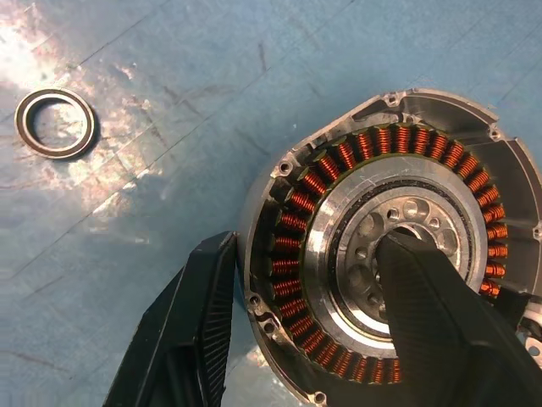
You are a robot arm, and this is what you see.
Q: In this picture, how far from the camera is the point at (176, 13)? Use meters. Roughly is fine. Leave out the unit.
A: 0.11
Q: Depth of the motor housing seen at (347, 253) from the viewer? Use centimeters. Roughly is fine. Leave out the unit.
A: 10
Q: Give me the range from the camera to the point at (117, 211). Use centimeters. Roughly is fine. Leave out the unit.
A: 11
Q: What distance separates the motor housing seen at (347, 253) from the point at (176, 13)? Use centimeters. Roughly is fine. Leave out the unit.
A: 9
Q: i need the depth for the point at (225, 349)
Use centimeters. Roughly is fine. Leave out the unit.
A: 8
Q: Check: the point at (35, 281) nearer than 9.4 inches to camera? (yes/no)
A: Yes
